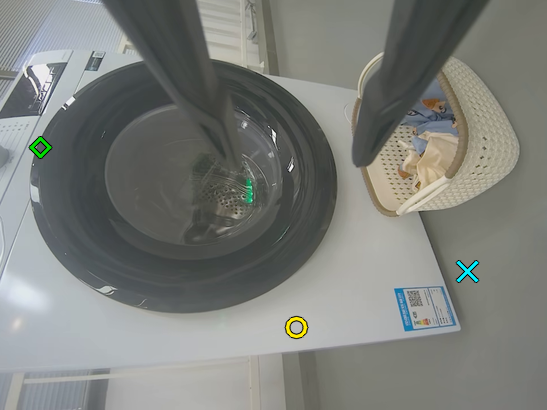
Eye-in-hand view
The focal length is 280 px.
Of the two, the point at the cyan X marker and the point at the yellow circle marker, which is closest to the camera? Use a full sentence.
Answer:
Between the point at the cyan X marker and the point at the yellow circle marker, the one that comes first in depth is the point at the yellow circle marker.
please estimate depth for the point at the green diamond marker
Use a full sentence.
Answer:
Relative to the camera, the point at the green diamond marker sits at a depth of 415 millimeters.
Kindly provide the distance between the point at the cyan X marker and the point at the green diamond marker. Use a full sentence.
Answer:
The distance of the point at the cyan X marker from the point at the green diamond marker is about 698 millimeters.
